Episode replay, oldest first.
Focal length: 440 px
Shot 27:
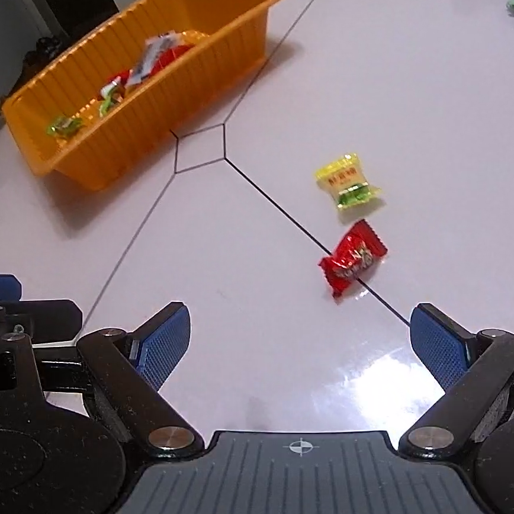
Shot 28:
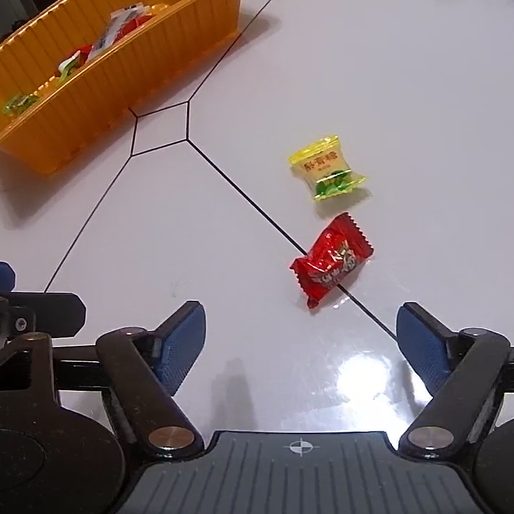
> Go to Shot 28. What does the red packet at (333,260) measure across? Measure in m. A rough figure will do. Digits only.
0.02
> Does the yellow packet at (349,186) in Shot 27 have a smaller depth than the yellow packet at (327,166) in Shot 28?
nope
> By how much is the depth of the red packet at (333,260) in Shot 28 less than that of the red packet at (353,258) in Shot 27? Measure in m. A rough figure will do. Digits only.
0.04
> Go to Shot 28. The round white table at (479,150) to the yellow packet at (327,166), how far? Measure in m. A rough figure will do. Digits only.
0.09
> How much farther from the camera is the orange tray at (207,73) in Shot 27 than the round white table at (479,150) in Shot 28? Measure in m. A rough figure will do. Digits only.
0.13
